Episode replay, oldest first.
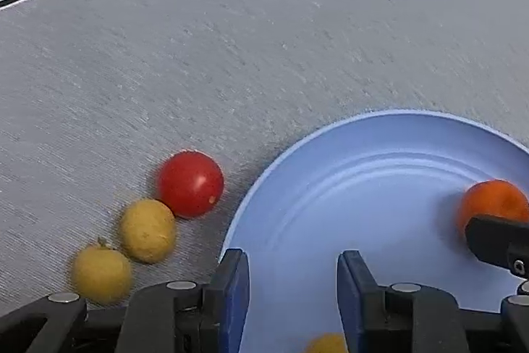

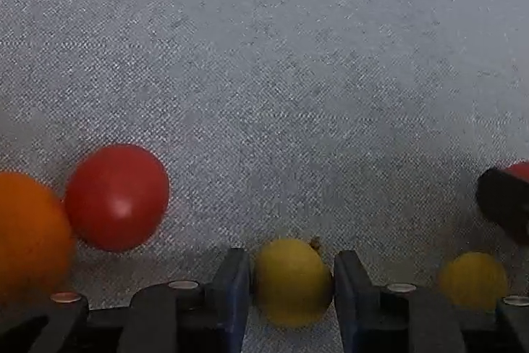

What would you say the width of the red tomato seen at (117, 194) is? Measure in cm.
3.0 centimetres

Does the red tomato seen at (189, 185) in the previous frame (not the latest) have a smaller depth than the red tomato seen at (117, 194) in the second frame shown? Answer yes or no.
no

